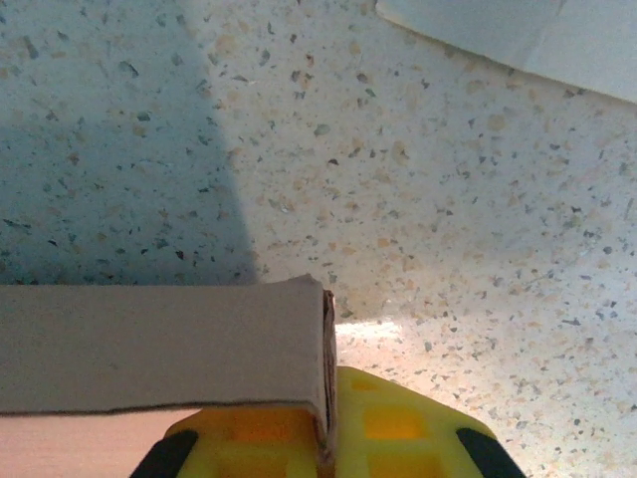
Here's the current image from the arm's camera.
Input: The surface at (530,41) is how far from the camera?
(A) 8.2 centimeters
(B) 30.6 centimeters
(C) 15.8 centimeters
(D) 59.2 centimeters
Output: A
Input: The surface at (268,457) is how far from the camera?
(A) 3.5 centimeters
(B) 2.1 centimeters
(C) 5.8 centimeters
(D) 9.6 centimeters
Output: C
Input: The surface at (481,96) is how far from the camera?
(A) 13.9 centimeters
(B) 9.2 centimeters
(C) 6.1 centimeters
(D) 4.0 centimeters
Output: B
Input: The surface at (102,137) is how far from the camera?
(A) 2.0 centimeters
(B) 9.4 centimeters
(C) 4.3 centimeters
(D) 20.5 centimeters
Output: B
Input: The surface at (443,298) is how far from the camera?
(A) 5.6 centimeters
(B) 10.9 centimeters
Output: B
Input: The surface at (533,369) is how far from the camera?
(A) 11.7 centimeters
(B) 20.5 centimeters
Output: A
